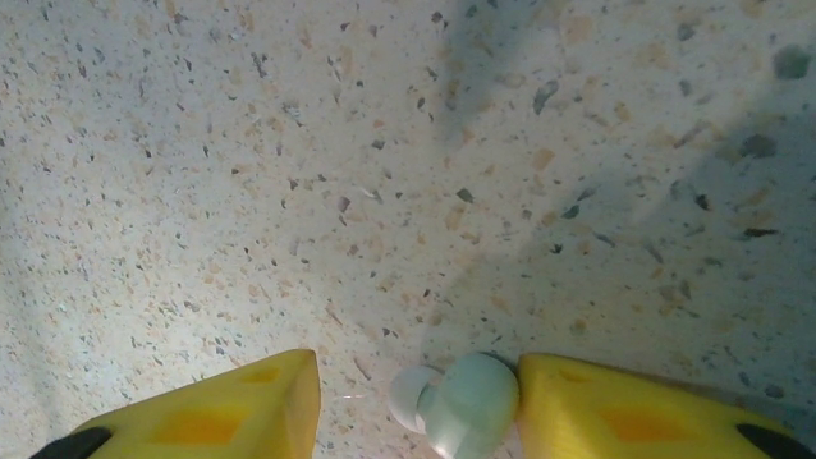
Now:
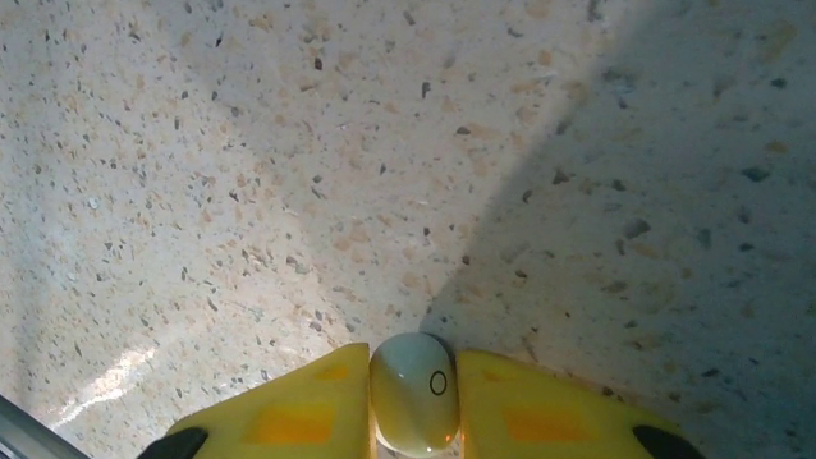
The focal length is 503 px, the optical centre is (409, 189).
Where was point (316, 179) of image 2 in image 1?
[177, 236]
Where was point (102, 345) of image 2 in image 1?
hidden
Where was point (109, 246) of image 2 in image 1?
[83, 338]
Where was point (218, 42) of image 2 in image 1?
[92, 158]
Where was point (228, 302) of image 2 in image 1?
[165, 354]
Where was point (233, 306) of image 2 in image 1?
[169, 356]
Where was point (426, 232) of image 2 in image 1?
[246, 250]
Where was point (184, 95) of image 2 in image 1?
[87, 202]
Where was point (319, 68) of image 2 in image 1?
[149, 156]
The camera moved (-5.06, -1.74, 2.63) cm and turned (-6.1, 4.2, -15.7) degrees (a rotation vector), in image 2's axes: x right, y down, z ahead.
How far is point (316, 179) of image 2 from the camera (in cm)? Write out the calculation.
In image 1: (177, 236)
Lens distortion: small
Without the rotation = (177, 236) rotated by (6.1, -4.2, 15.7) degrees = (134, 111)
Parallax in x = 134 - 316 = -182 px
Pixels from centre = 134 - 409 = -275 px
Depth = (focal length × move right - pixels from centre × move ahead) / parallax = (503 × (-5.06) - (-275) × 2.63) / (-182) = (-2545.18 - (-723.25)) / (-182) = -1821.93 / (-182) = 10.0 cm
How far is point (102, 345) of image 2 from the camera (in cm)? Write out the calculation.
In image 1: hidden, so can't triangulate
Depth by eye ≈ 17.5 cm
